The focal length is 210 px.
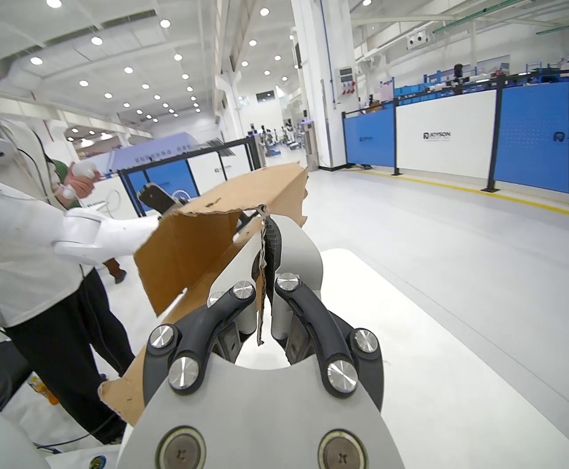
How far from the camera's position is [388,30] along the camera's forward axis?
14.743ft

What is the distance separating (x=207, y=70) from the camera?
5.299 meters

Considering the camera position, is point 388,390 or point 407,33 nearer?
point 388,390

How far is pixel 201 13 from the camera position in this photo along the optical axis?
3.557 m

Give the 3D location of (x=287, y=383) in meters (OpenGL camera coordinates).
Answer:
(0.003, -0.041, -0.059)

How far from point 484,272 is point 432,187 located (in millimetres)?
1706

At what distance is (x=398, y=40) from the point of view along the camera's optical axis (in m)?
4.403

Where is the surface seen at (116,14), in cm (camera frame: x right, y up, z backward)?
(-244.9, 337.1, -301.5)

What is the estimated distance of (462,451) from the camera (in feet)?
0.776

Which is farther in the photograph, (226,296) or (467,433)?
(467,433)

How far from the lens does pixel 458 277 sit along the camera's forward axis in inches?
51.51

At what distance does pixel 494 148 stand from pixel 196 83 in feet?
20.355

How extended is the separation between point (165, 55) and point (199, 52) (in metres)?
0.716

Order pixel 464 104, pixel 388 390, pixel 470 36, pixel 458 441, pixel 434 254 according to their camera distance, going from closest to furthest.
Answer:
1. pixel 458 441
2. pixel 388 390
3. pixel 434 254
4. pixel 464 104
5. pixel 470 36

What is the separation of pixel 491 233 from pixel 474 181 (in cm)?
116.3

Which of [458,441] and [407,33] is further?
[407,33]

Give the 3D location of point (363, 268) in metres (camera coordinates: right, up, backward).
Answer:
(0.237, -0.098, -0.590)

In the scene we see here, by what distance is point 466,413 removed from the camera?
27.1 centimetres

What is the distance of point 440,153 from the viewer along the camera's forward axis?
2593 millimetres

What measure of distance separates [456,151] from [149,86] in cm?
653.4

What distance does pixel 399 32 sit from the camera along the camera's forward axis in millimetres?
4349

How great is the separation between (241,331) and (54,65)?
19.880ft

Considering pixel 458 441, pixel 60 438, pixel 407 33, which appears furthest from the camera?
pixel 407 33
